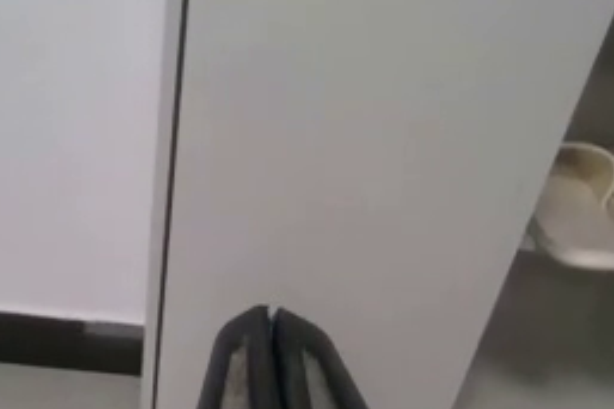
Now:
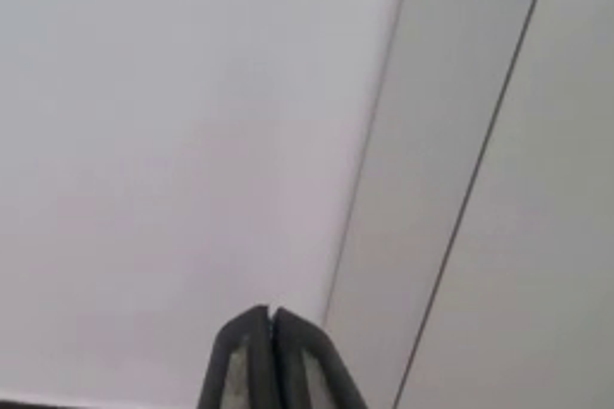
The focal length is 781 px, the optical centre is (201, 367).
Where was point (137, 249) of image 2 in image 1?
out of view
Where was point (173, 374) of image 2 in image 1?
[6, 261]
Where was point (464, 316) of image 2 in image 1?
[209, 99]
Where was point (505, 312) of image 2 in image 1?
[256, 93]
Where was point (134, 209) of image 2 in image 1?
out of view
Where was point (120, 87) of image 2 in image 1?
out of view
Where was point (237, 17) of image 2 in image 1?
out of view
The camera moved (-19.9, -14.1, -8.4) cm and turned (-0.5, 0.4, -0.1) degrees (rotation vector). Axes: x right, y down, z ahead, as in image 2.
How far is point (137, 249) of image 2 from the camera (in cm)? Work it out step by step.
Match in image 1: out of view, so can't triangulate
Estimated depth ≈ 88.6 cm
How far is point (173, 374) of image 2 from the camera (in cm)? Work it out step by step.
Match in image 1: (6, 261)
Lens distortion: small
With the camera's turn undone = (6, 261) rotated by (0.5, -0.4, 0.1) degrees = (0, 254)
Shift in x = 0 − 173 = -173 px
Pixels from centre = 0 − 201 = -201 px
Depth = (focal length × move right − pixels from centre × move ahead) / shift = (781 × (-19.9) − (-201) × (-8.4)) / (-173) = (-15541.9 − 1688.4) / (-173) = -17230.3 / (-173) = 99.6 cm
